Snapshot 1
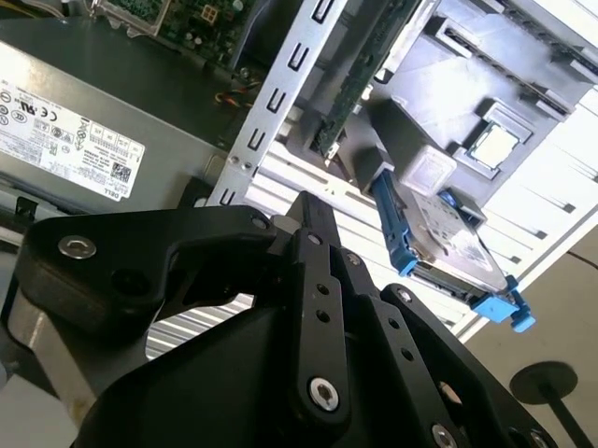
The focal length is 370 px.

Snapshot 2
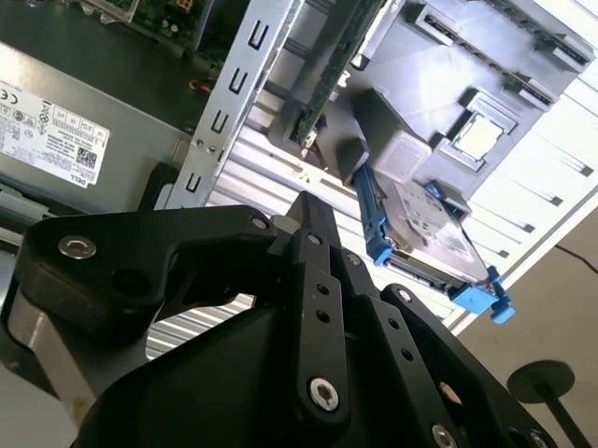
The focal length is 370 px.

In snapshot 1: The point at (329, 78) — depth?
~33 cm.
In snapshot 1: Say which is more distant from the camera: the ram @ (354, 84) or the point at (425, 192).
The ram @ (354, 84).
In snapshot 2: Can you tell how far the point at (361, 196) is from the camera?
~30 cm.
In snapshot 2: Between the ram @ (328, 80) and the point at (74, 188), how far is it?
~19 cm.
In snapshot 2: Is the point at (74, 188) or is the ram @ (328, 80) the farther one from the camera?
The ram @ (328, 80).
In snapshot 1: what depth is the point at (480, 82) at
~32 cm.
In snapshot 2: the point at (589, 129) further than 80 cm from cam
No.
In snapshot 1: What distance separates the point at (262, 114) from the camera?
~18 cm.
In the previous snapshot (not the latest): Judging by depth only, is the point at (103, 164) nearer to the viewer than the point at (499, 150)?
Yes.
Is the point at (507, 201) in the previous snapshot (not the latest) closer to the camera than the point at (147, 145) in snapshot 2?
No.
